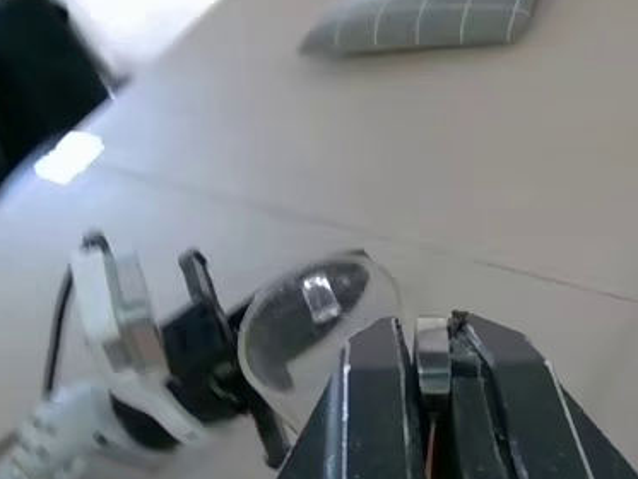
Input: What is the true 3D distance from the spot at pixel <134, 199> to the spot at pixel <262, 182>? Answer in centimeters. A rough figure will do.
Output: 15 centimeters.
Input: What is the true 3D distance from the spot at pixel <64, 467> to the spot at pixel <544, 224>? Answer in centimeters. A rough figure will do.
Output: 29 centimeters.
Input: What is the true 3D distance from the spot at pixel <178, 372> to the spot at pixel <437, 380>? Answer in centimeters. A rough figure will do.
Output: 23 centimeters.
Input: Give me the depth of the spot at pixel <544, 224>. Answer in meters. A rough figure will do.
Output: 0.40 meters.
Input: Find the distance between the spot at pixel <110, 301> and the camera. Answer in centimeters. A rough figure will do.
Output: 27 centimeters.
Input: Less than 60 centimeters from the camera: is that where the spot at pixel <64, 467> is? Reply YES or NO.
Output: YES.
